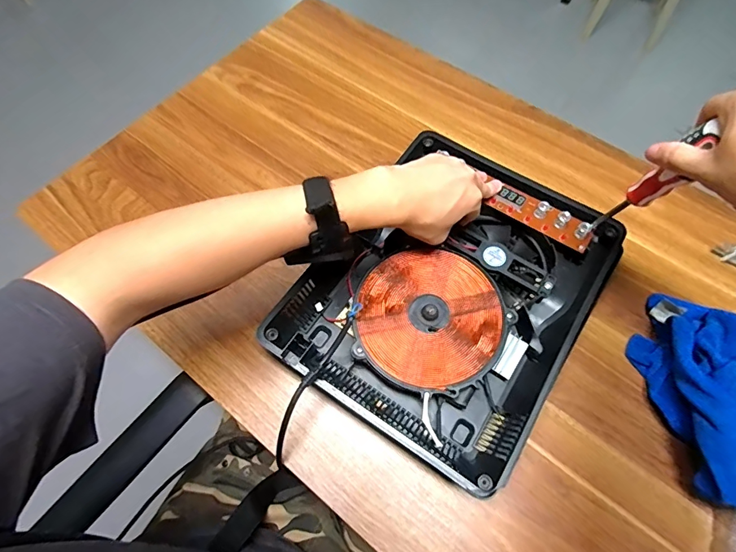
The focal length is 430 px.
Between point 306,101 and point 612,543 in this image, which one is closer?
point 612,543

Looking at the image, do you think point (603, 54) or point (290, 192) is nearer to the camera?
point (290, 192)

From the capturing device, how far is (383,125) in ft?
2.075

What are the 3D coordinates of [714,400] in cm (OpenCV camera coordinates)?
(31.8, 11.4, 39.1)

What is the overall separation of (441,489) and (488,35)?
7.246 feet

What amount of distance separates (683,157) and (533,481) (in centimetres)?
32.0

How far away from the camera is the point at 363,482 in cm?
42.6

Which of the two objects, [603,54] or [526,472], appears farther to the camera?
[603,54]

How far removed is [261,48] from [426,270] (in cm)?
51.2

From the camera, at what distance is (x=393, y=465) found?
16.91 inches

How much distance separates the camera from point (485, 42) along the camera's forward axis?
82.02 inches

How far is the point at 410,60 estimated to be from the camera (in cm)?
68.8

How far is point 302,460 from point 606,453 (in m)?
0.311

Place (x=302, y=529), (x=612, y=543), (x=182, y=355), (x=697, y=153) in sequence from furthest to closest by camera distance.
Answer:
(x=302, y=529)
(x=182, y=355)
(x=612, y=543)
(x=697, y=153)

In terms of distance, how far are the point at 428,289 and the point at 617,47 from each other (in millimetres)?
2014

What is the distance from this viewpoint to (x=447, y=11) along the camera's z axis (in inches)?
83.69

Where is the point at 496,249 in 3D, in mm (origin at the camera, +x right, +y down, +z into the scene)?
(147, -31, 484)

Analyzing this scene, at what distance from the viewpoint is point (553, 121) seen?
25.32 inches

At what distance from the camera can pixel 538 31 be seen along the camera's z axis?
1955mm

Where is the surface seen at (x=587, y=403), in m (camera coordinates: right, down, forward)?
(0.236, 0.137, 0.456)

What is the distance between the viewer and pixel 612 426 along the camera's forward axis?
44.9cm

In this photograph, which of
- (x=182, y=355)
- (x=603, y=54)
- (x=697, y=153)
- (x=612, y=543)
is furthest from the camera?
(x=603, y=54)

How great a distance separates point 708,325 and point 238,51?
776mm
